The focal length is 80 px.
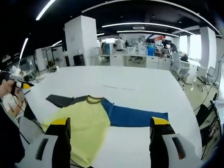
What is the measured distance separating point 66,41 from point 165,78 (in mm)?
3744

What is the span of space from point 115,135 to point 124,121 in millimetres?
92

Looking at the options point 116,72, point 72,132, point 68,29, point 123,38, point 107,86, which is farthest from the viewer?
point 123,38

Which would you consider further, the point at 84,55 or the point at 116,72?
the point at 84,55

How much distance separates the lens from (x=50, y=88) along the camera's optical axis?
73.6 cm

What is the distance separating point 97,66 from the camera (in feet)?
4.267

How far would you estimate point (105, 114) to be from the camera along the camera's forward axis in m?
0.413

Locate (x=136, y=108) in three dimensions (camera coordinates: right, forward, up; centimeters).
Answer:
(14.4, 43.5, -14.3)

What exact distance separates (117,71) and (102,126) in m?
0.785

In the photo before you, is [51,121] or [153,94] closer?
[51,121]

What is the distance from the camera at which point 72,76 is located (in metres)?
1.013

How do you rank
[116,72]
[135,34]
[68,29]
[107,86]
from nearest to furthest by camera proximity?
[107,86] < [116,72] < [68,29] < [135,34]

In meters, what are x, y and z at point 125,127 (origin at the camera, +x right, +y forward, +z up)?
(0.066, 0.335, -0.204)

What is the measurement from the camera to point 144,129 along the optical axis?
30.8 centimetres

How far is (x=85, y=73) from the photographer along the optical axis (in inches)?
41.59

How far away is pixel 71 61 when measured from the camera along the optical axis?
314.8cm

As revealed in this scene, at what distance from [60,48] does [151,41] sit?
8.282 meters

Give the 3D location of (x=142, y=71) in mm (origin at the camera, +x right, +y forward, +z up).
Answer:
(393, 974, 168)

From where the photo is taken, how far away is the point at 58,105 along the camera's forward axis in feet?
1.590

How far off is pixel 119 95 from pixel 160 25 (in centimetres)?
657.6

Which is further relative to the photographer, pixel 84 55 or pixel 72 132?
pixel 84 55

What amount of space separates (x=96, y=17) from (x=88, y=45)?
1.959 meters

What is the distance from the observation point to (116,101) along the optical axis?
515 millimetres
